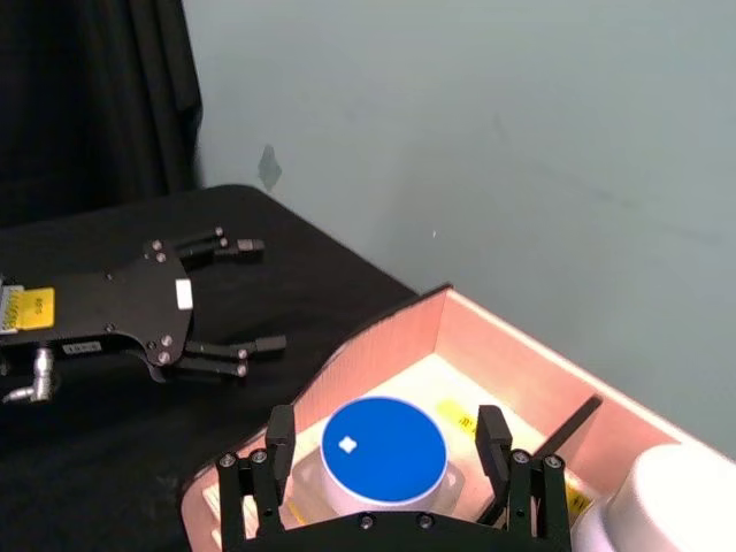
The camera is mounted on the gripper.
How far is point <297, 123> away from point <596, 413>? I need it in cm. Approximately 52.2 centimetres
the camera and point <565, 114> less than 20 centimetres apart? Nope
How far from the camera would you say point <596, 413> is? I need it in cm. Approximately 22.9 centimetres
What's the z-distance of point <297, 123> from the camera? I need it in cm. Approximately 61.7 centimetres
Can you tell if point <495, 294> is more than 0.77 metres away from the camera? Nope
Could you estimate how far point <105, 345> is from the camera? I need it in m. Approximately 0.253 metres
